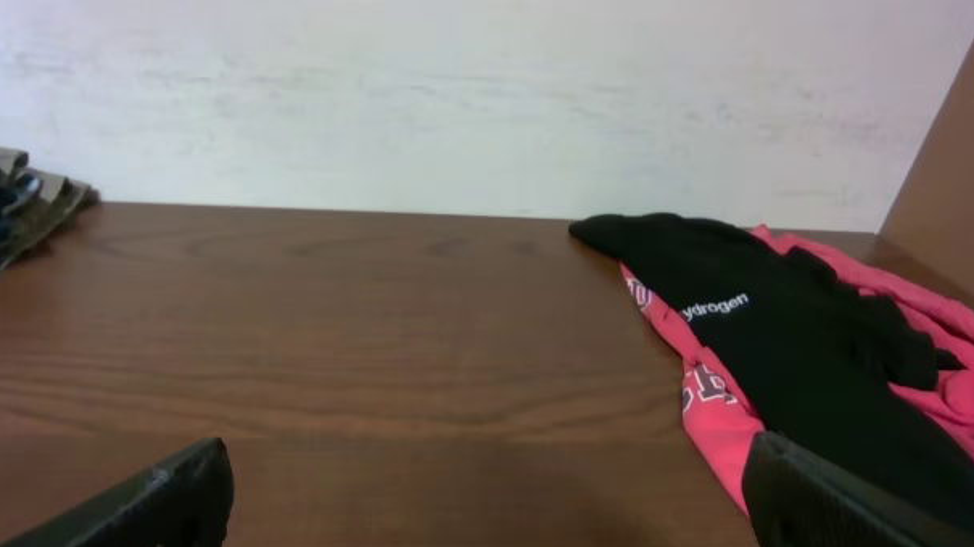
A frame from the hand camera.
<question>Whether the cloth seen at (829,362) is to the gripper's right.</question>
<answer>Yep.</answer>
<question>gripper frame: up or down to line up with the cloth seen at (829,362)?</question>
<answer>Down.</answer>
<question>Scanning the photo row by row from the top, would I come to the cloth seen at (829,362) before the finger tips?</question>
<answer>Yep.</answer>
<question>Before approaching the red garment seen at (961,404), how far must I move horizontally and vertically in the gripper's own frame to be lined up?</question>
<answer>Right 0.321 m / down 0.145 m.</answer>
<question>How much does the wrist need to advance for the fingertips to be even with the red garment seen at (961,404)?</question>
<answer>~0.215 m.</answer>
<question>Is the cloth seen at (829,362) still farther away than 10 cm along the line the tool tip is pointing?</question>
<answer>Yep.</answer>
